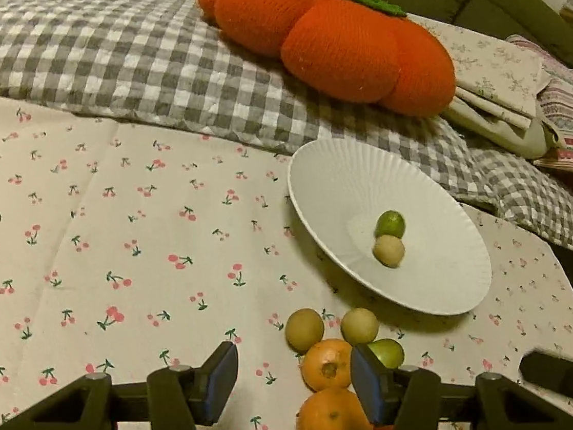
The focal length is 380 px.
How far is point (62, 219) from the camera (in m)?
0.24
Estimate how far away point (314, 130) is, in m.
0.38
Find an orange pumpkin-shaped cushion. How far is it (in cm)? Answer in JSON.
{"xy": [352, 52], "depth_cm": 33.5}
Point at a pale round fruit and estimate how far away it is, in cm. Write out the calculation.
Location: (357, 327)
Edge pixels: (341, 326), (379, 326)
Span in pixels = 379 - 341 = 38 px
Actual span: about 2.6 cm
Distance = focal length * actual span / span in pixels = 380 * 2.6 / 38 = 26.0 cm
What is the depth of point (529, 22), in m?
0.76
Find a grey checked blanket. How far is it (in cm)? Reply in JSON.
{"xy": [133, 52], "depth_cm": 31.5}
